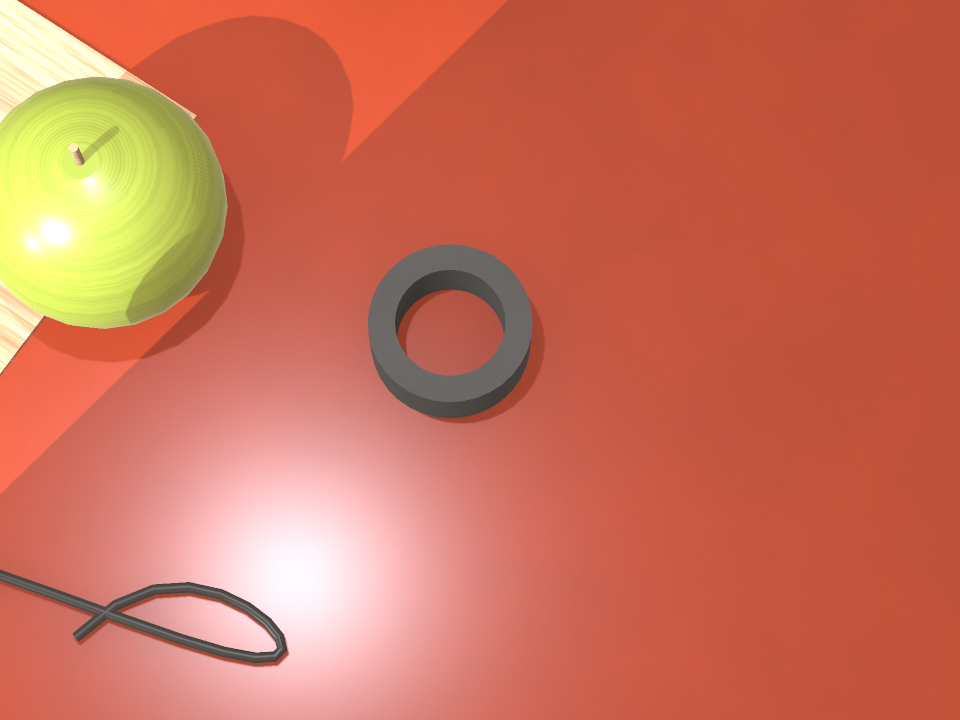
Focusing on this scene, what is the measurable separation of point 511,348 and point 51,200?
0.136 metres

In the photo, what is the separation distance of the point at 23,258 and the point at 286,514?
0.350 feet

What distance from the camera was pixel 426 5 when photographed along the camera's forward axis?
2.147ft

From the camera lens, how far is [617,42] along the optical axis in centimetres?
65.1

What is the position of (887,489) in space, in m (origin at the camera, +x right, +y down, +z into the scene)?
(0.119, 0.038, 0.613)

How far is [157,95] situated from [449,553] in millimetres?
155

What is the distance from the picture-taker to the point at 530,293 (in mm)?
629

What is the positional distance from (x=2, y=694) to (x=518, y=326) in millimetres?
181

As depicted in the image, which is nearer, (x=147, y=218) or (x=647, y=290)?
(x=147, y=218)

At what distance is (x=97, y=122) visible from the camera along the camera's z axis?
22.54 inches

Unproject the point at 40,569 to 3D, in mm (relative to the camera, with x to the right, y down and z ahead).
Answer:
(-127, 61, 605)

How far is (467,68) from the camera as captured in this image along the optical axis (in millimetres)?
649

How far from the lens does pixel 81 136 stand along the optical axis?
570 millimetres

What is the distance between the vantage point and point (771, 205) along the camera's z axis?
637 millimetres

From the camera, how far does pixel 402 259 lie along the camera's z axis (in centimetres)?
61.2

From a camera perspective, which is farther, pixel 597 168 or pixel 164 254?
pixel 597 168

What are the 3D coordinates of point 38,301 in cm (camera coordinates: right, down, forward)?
(-12.3, -1.6, 58.4)

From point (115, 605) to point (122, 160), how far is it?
12.8 cm

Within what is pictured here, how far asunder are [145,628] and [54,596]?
0.092 feet

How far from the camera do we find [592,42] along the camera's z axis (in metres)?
0.651
